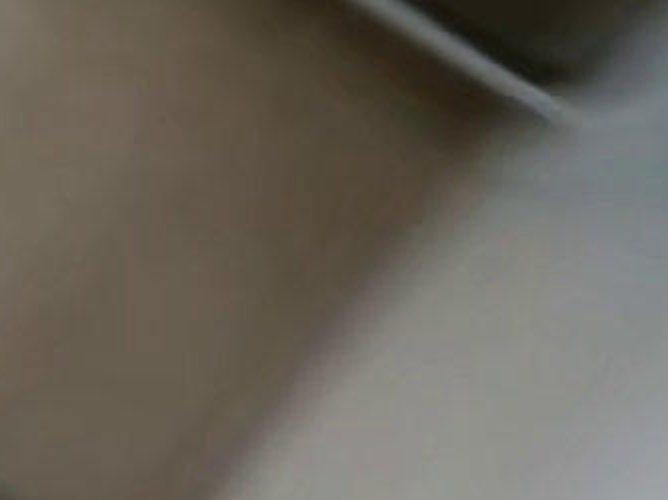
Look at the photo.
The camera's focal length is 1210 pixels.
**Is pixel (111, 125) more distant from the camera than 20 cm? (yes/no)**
Yes

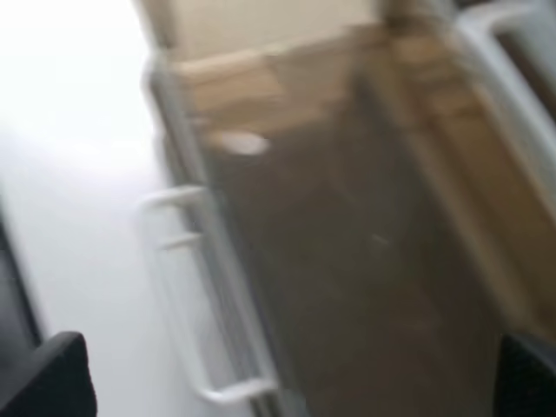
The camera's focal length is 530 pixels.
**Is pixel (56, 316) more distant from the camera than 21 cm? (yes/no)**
Yes

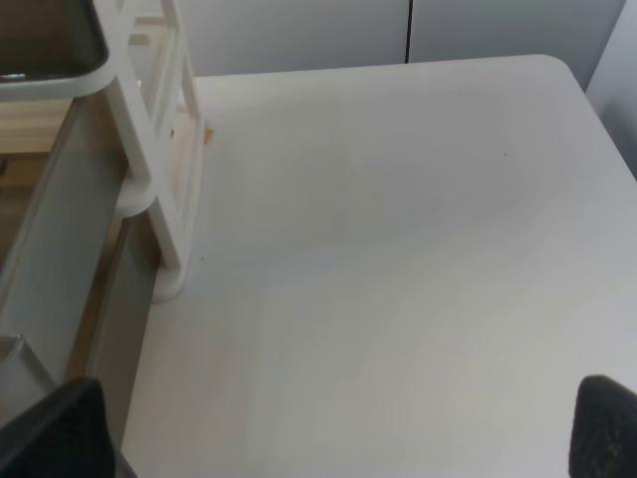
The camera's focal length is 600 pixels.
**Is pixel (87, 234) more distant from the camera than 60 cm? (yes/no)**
No

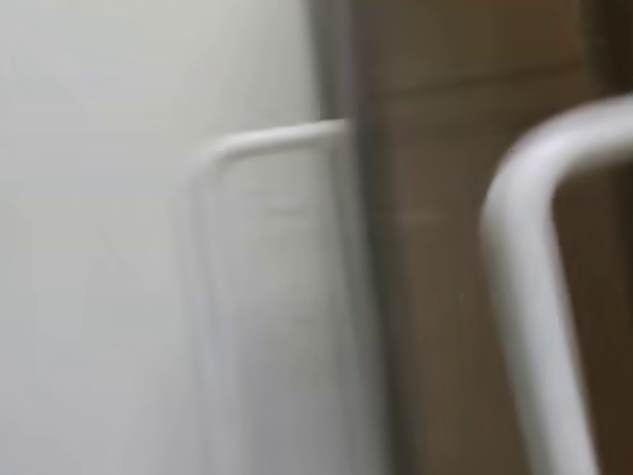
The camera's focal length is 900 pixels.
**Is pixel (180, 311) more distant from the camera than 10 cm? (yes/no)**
Yes

